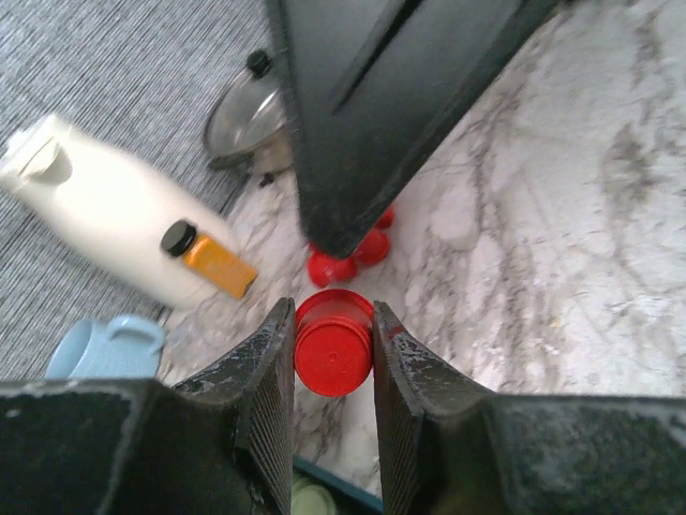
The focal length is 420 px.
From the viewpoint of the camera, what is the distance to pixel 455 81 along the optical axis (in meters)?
0.087

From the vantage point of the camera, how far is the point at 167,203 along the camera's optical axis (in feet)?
1.548

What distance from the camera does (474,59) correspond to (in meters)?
0.085

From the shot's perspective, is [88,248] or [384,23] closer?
[384,23]

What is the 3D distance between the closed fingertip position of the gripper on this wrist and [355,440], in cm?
21.4

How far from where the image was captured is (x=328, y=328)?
128 mm

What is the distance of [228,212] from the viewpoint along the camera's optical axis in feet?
2.103

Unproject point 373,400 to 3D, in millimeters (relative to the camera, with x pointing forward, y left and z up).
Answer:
(334, -25, -113)

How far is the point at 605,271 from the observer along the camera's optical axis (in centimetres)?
29.0

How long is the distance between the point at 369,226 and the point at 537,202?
296mm

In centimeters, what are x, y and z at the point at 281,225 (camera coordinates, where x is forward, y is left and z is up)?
(53.4, 7.8, 4.2)

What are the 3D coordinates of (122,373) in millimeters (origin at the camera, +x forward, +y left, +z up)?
(465, 245, -128)

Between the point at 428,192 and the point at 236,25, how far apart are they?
49.9 cm

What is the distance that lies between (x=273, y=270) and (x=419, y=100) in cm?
41.9

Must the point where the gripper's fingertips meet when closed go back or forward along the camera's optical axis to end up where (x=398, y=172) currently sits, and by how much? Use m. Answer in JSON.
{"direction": "back", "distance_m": 0.055}

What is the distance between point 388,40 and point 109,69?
1.999ft

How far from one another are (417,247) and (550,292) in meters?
0.126

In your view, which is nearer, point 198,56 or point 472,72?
point 472,72

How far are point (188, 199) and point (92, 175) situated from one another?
108 mm

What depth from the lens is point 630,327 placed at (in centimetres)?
26.3

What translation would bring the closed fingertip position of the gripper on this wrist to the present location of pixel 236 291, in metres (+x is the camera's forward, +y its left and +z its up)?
(0.339, 0.117, -0.020)

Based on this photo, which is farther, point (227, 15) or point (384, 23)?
point (227, 15)

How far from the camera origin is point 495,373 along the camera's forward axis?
0.962 ft

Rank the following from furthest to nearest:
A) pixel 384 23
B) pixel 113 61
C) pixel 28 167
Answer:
pixel 113 61
pixel 28 167
pixel 384 23

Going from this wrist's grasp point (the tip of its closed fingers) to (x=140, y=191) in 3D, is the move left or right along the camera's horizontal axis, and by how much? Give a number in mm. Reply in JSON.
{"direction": "left", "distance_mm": 211}

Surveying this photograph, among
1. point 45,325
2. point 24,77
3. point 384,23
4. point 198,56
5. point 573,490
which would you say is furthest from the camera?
point 198,56

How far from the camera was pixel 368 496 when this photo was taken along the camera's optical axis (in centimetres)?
23.0
